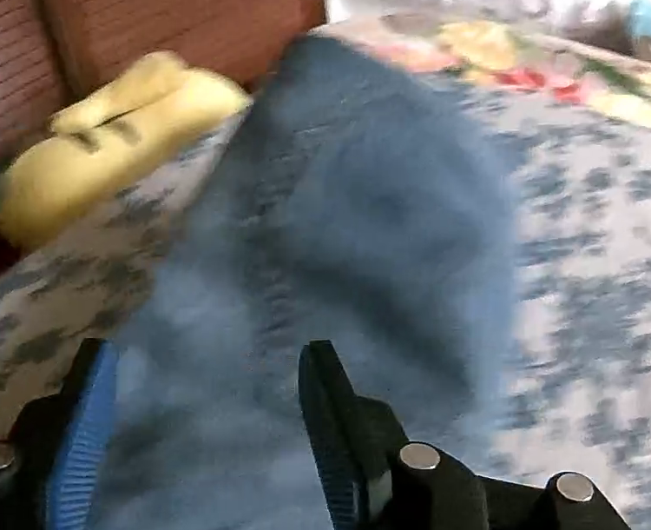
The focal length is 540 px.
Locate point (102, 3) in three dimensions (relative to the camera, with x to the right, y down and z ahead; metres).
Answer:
(-0.349, -0.433, 0.795)

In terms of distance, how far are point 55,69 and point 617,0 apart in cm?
193.4

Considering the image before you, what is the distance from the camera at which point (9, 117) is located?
68.4 centimetres

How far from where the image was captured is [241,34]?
115.0cm

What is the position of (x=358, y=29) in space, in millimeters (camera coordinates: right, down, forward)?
(106, -611, 1391)

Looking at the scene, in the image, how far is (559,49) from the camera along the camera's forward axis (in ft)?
4.473

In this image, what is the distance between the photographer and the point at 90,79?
79.3 centimetres

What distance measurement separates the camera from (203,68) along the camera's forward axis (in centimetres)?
107.7

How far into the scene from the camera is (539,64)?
1276 mm

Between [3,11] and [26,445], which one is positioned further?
[3,11]

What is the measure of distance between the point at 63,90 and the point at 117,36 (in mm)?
164

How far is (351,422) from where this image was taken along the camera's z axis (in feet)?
0.310

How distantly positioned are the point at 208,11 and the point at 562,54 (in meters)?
0.926

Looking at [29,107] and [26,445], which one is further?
[29,107]

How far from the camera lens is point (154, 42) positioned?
938 millimetres

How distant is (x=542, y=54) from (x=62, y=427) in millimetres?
1505

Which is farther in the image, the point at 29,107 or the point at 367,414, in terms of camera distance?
the point at 29,107

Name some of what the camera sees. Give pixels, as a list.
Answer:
- pants (325, 253)
